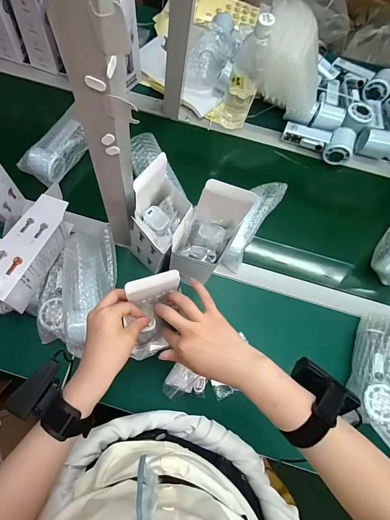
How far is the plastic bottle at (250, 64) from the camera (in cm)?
59.6
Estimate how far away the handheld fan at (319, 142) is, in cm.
65.9
